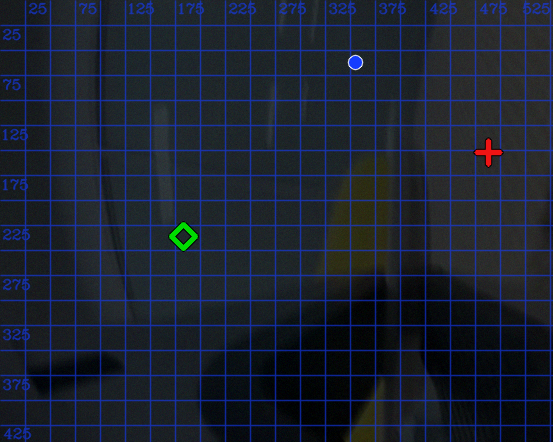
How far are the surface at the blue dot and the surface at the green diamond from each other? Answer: I'd say 50.6 inches.
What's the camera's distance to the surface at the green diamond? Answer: Around 71.9 inches.
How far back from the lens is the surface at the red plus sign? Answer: It's roughly 12.5 inches from the lens.
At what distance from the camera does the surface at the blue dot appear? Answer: The depth is 43.9 inches.
